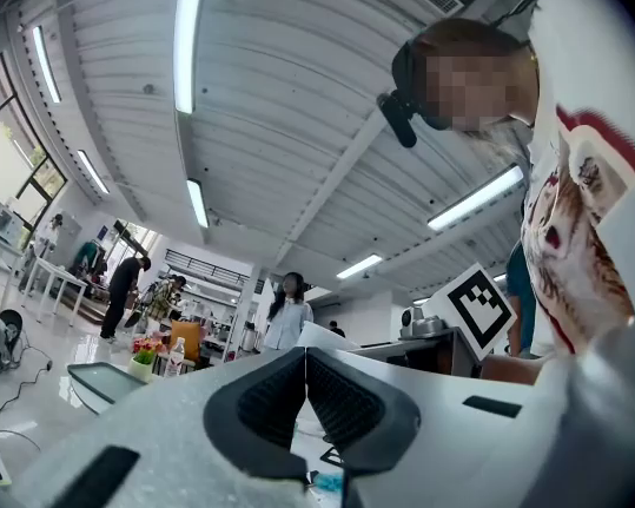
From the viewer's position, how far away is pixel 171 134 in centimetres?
168.9

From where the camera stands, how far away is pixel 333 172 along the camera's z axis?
203.4 cm

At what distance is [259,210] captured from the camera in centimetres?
297.2

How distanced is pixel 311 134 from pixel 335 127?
264 mm

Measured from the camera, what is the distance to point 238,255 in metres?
4.546

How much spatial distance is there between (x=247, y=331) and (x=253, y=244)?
3600 mm

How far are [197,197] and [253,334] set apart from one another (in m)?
5.362

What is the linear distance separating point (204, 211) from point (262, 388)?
123.72 inches

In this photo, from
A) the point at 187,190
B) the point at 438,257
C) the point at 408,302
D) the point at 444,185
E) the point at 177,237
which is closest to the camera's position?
the point at 444,185

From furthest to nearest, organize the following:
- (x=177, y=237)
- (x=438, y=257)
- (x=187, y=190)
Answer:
(x=177, y=237) → (x=438, y=257) → (x=187, y=190)

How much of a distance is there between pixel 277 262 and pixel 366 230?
2.369 m

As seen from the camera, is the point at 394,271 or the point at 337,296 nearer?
the point at 394,271

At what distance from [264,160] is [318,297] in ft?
15.583

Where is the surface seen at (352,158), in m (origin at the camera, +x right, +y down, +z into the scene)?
(0.378, -1.004, 1.749)

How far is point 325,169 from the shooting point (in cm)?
210.3

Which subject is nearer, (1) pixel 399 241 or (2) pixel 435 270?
(1) pixel 399 241

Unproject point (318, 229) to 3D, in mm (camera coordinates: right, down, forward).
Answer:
(23, -449, 3200)

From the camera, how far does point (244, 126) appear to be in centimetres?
167.0

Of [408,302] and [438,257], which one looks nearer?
[438,257]

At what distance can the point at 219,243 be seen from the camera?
4.311m

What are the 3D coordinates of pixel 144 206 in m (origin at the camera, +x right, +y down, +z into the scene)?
(-4.136, -1.201, 3.135)

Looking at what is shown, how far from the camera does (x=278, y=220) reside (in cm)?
318.4

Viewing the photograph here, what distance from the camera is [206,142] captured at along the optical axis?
1.832m
